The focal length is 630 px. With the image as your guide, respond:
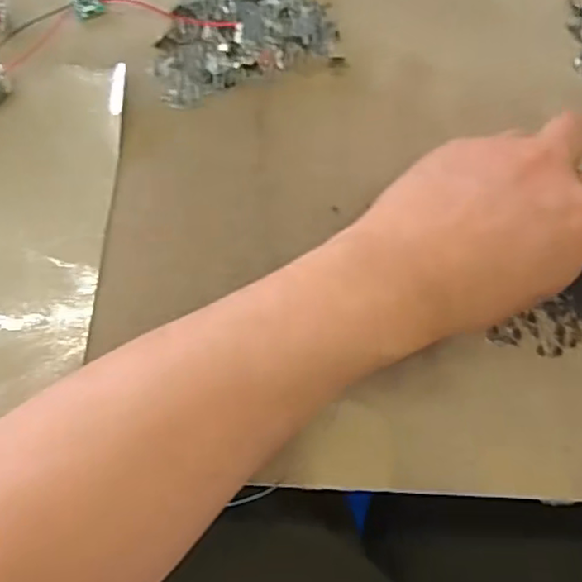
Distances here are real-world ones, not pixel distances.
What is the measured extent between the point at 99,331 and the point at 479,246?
0.611ft

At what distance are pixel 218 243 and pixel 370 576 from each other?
0.273m

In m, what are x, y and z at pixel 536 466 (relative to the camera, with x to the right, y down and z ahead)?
(0.121, 0.088, 0.344)

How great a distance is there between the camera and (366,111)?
1.209 ft

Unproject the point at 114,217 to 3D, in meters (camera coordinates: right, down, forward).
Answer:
(-0.097, -0.041, 0.329)

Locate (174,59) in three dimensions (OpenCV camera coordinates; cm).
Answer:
(-6.9, -13.5, 35.5)

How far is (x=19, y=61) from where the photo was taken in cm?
33.5

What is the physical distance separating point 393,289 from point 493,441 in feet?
0.388

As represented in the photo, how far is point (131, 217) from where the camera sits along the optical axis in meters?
0.330

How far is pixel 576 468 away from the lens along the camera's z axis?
0.346m

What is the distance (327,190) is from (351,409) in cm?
12.0

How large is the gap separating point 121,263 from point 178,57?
0.127 meters

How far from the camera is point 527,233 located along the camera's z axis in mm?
276

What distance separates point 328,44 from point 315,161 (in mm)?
75

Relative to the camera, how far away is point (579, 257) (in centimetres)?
28.4

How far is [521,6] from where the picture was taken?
407 mm

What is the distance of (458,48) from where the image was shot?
392 millimetres

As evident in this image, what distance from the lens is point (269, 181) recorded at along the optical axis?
0.353 meters
